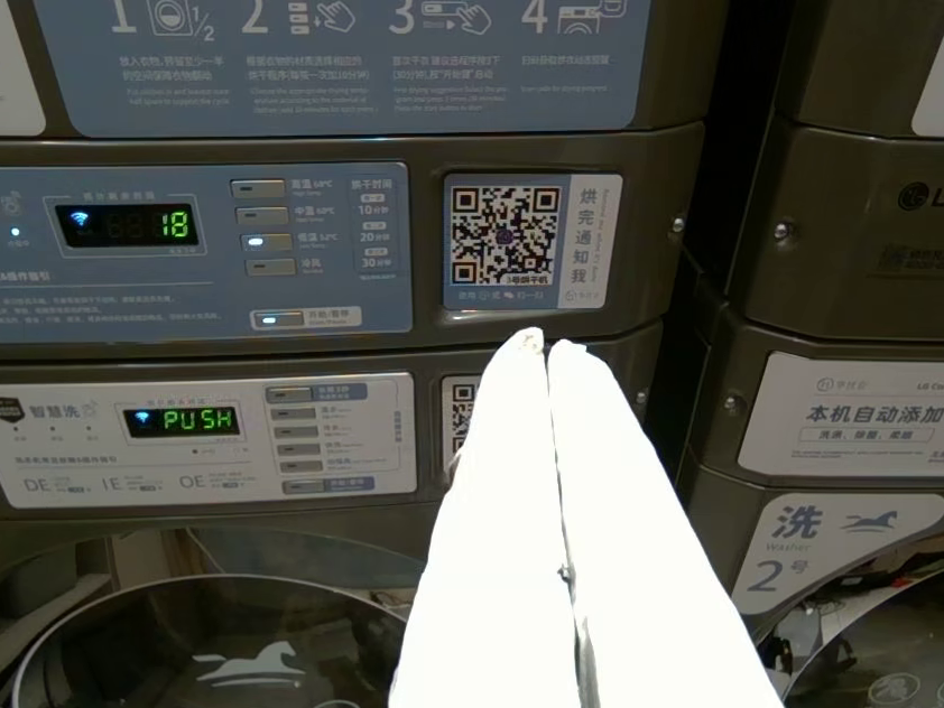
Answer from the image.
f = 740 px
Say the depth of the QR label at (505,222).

Approx. 41.2 cm

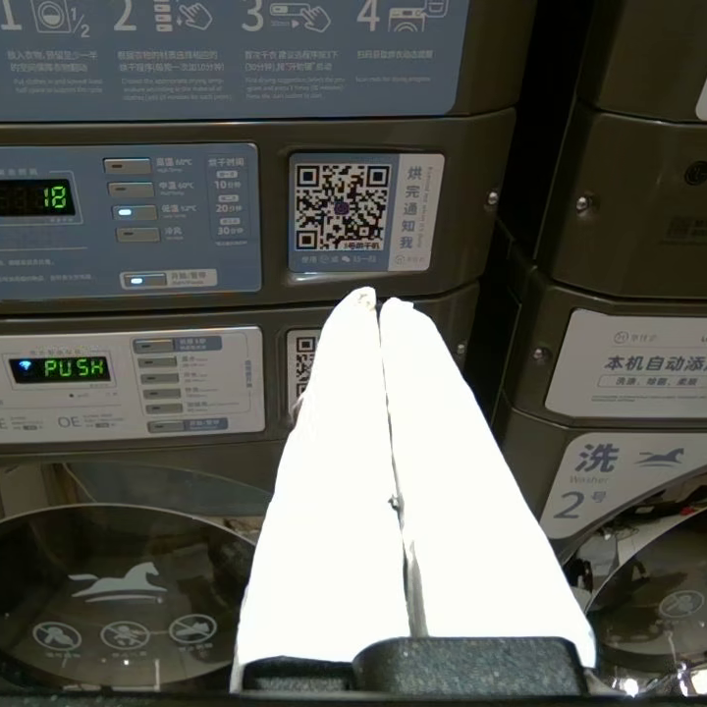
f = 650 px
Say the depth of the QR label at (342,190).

Approx. 41.2 cm

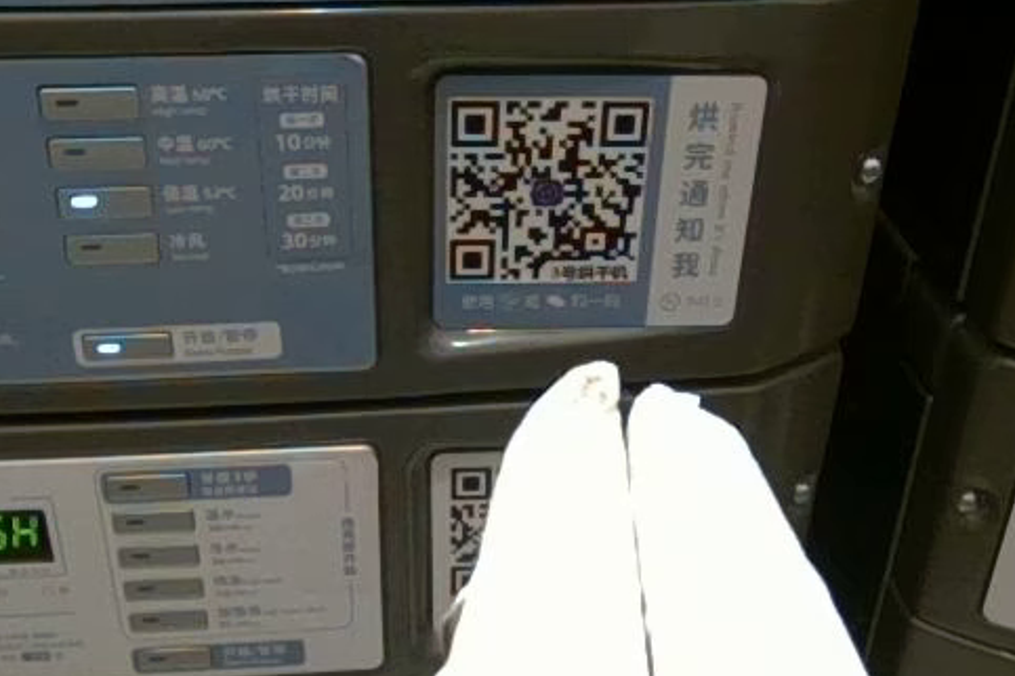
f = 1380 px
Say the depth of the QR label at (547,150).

Approx. 41.1 cm

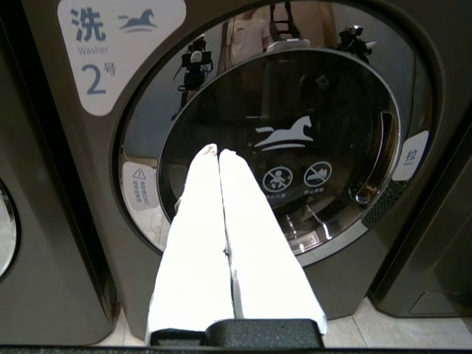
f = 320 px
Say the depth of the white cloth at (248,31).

Approx. 39.5 cm

